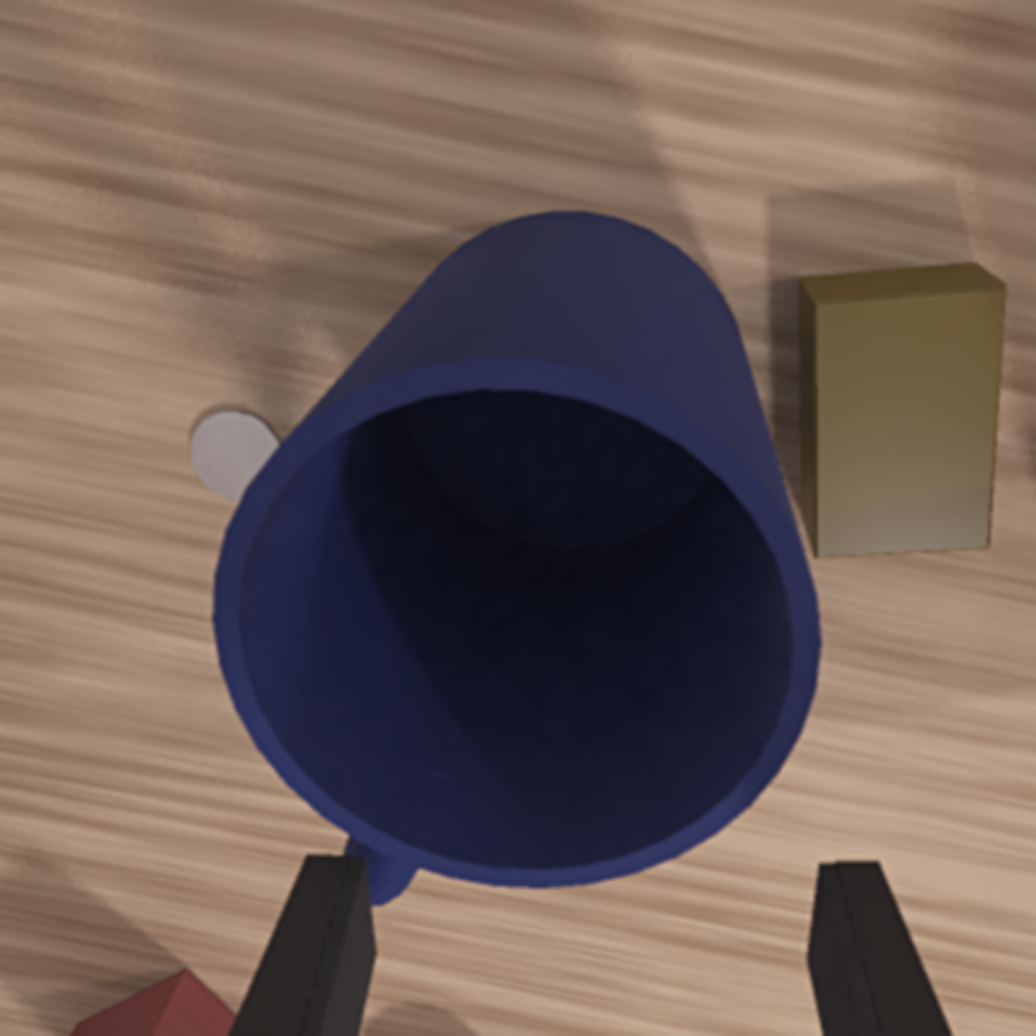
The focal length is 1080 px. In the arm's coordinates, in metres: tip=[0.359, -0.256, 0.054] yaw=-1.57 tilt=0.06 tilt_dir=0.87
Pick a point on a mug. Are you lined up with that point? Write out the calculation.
Mug: pixel (527, 573)
Going straight down, the gripper lands at: (611, 598)
Offset right in the image ~ -0.015 m
Offset up in the image ~ 0.014 m
Image right, in the arm's axes = (cos(yaw), sin(yaw)) = (cos(-1.57), sin(-1.57)) = (0.001, -1.000)
Image up, in the arm's axes = (-sin(yaw), cos(yaw)) = (1.000, 0.001)
Move = offset right * image right + offset up * image up = -0.015 * (0.001, -1.000) + 0.014 * (1.000, 0.001) = (0.014, 0.015) m
Goal = tip + move = (0.359, -0.256) + (0.014, 0.015) = (0.373, -0.241) m
Length of the move = sqrt(0.014**2 + 0.015**2) = 0.021 m
Lined up (within 0.02 m)? 0.021 >= 0.02, so no
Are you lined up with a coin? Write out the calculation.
Coin: pixel (232, 450)
Going straight down, the gripper lands at: (611, 598)
Offset right in the image ~ -0.075 m
Offset up in the image ~ 0.032 m
Image right, in the arm's axes = (cos(yaw), sin(yaw)) = (cos(-1.57), sin(-1.57)) = (0.001, -1.000)
Image up, in the arm's axes = (-sin(yaw), cos(yaw)) = (1.000, 0.001)
Move = offset right * image right + offset up * image up = -0.075 * (0.001, -1.000) + 0.032 * (1.000, 0.001) = (0.032, 0.075) m
Goal = tip + move = (0.359, -0.256) + (0.032, 0.075) = (0.391, -0.181) m
Length of the move = sqrt(0.032**2 + 0.075**2) = 0.082 m
Lined up (within 0.02 m)? 0.082 >= 0.02, so no
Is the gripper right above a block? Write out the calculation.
Block: pixel (898, 409)
Going straight down, the gripper lands at: (611, 598)
Offset right in the image ~ 0.048 m
Offset up in the image ~ 0.049 m
Image right, in the arm's axes = (cos(yaw), sin(yaw)) = (cos(-1.57), sin(-1.57)) = (0.001, -1.000)
Image up, in the arm's axes = (-sin(yaw), cos(yaw)) = (1.000, 0.001)
Move = offset right * image right + offset up * image up = 0.048 * (0.001, -1.000) + 0.049 * (1.000, 0.001) = (0.049, -0.048) m
Goal = tip + move = (0.359, -0.256) + (0.049, -0.048) = (0.408, -0.304) m
Length of the move = sqrt(0.049**2 + (-0.048)**2) = 0.069 m
Lined up (within 0.02 m)? 0.069 >= 0.02, so no
